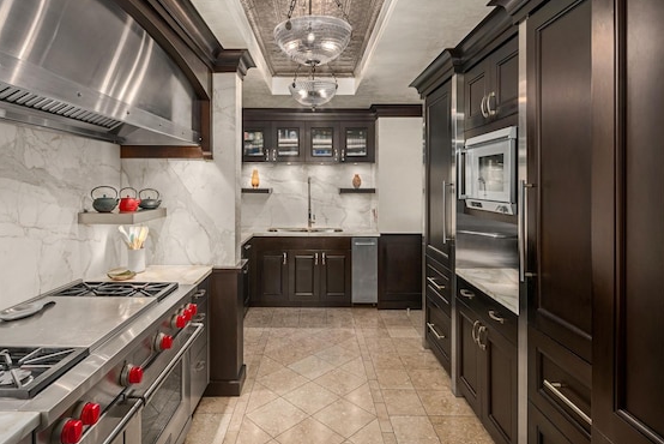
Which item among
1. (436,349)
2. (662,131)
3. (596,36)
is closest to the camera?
(662,131)

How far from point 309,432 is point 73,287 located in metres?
1.66

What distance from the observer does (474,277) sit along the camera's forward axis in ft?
9.30

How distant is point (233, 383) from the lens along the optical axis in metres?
3.13

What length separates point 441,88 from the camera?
3495 mm

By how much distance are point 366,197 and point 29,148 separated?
459 centimetres

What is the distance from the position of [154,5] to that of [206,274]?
5.59 ft

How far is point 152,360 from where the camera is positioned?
75.5 inches

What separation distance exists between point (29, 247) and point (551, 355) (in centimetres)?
248

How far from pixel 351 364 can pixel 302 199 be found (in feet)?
9.52

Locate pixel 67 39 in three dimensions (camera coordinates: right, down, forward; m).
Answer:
(-0.96, -0.66, 1.48)

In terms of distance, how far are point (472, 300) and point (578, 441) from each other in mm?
1225

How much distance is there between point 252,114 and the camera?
5670 millimetres

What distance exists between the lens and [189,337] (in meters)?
2.47

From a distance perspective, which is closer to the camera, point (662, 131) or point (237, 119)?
point (662, 131)

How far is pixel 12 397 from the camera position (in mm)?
1151

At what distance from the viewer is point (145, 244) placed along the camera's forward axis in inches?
124

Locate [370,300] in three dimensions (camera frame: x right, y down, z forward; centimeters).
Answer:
(51, 102, 554)

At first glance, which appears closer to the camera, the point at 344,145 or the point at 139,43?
the point at 139,43

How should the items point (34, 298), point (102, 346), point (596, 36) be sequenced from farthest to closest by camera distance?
point (34, 298) > point (102, 346) > point (596, 36)

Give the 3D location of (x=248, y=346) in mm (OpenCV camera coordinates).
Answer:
(-821, 1216, 4148)

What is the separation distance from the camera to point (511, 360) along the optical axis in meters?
2.25
